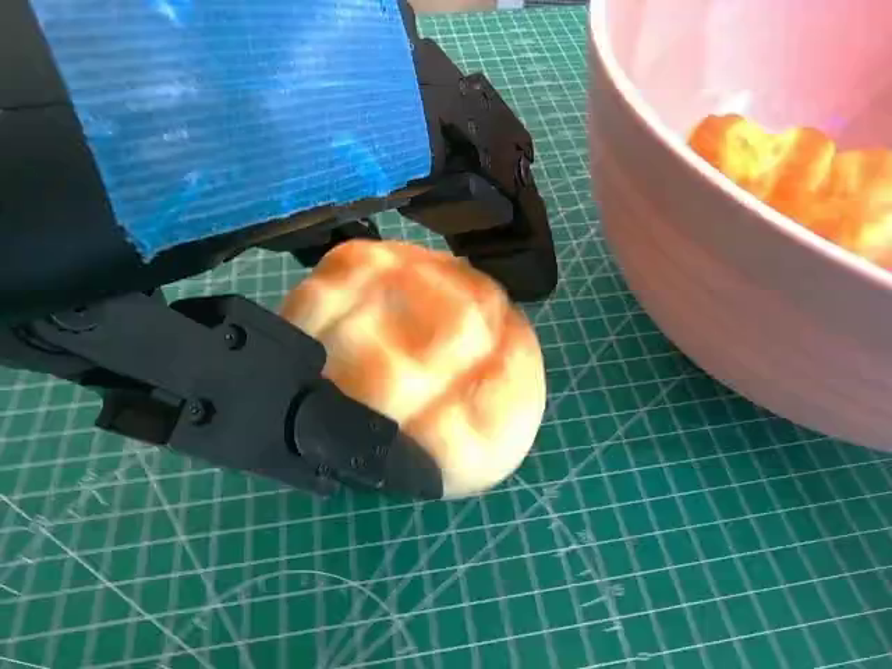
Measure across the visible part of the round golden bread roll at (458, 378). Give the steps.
Real span ~ 7.3 cm
Edge pixels: (335, 248), (527, 452)
Apparent span = sqrt((527 - 335)**2 + (452 - 248)**2) = 280 px
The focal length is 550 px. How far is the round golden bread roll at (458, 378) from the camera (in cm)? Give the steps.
Distance = focal length * real span / apparent span = 550 * 7.3 / 280 = 14.3 cm
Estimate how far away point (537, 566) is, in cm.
15.0
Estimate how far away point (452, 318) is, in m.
0.138
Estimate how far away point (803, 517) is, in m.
0.159
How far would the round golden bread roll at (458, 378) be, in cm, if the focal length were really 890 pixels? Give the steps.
Distance = focal length * real span / apparent span = 890 * 7.3 / 280 = 23.2 cm
